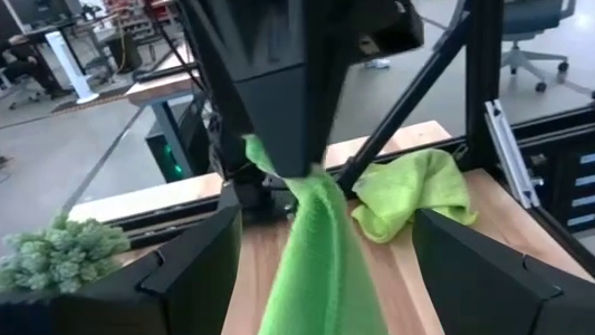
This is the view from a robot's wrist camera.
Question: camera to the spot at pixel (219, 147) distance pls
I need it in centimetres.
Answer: 51.1cm

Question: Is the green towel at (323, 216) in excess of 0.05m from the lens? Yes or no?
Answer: Yes

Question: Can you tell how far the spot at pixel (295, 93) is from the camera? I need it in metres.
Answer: 0.124m

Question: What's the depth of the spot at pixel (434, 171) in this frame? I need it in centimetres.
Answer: 49.3cm

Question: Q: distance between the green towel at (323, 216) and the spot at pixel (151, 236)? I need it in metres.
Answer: 0.539m

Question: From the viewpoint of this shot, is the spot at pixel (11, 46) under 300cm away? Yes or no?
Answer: No

